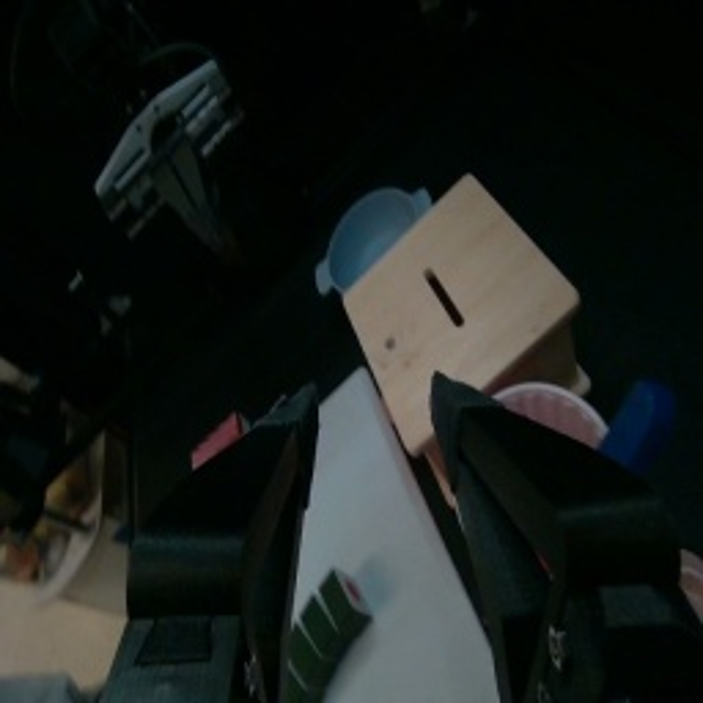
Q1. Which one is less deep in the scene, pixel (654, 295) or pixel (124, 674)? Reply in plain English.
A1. From the camera's viewpoint, the closer of pixel (654, 295) and pixel (124, 674) is pixel (124, 674).

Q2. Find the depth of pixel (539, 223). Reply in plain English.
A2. The z-distance from the camera to pixel (539, 223) is 0.463 m.

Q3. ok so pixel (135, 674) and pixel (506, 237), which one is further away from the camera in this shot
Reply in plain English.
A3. From the camera's viewpoint, the farther of pixel (135, 674) and pixel (506, 237) is pixel (506, 237).

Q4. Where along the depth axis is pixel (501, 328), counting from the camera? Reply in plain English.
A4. In camera coordinates, pixel (501, 328) has a depth of 0.314 m.

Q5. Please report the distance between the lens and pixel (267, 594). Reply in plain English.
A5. Pixel (267, 594) has a depth from the camera of 0.105 m.

